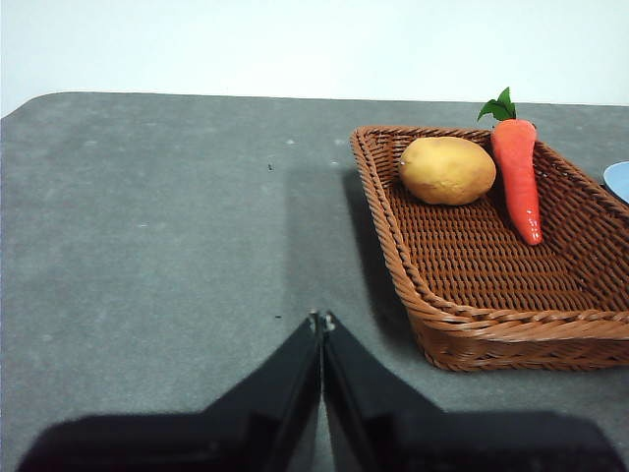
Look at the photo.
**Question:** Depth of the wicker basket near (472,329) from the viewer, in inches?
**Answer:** 8.9 in

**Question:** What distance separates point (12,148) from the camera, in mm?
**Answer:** 486 mm

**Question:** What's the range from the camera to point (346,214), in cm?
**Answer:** 41.7 cm

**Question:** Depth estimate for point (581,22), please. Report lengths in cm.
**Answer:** 71.5 cm

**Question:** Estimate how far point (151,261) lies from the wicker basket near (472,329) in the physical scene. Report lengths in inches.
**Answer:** 9.2 in

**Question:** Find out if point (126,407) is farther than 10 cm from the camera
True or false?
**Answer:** True

